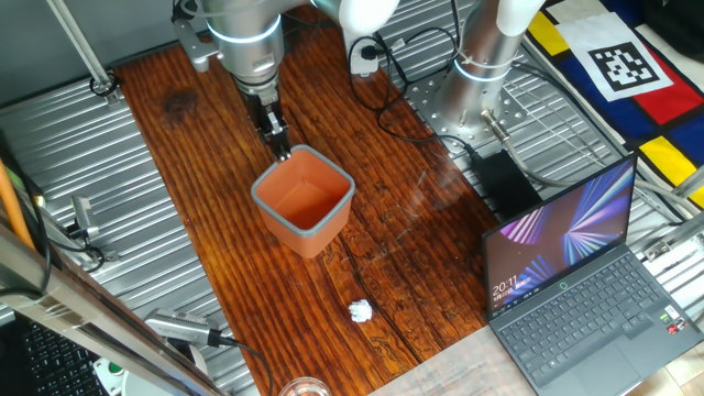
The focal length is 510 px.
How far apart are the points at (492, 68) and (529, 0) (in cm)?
17.7
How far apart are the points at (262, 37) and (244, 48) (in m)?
0.028
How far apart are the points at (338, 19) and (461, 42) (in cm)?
48.8
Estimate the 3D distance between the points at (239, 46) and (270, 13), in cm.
6.5
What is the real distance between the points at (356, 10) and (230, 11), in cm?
15.9
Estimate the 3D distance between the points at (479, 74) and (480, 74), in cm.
0.2
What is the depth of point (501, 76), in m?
1.083
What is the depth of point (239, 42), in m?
0.689
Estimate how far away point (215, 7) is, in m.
0.632
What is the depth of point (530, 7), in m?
0.913
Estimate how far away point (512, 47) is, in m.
1.009
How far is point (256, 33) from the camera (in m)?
0.673
